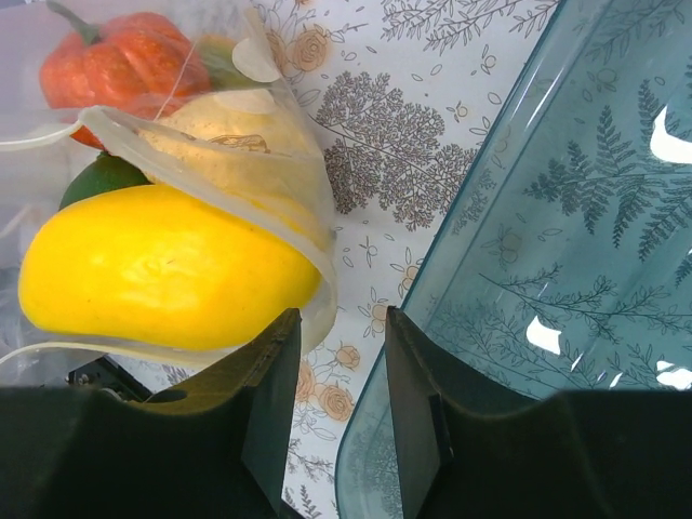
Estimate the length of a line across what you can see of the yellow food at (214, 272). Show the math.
Real span ≈ 10.7 cm
Opposite edges: (29, 248), (316, 286)
Span in the image = √((316 - 29)² + (286 - 248)²) = 290 px
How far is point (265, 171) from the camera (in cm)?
17.1
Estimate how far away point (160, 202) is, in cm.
14.8
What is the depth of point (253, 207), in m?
0.148
